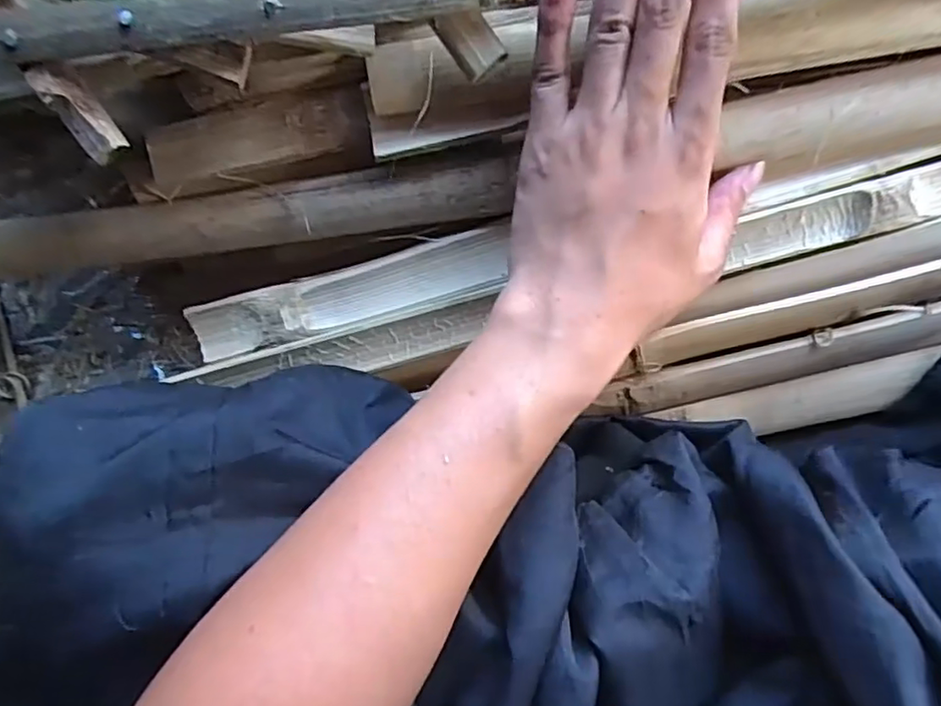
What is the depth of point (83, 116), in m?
0.263
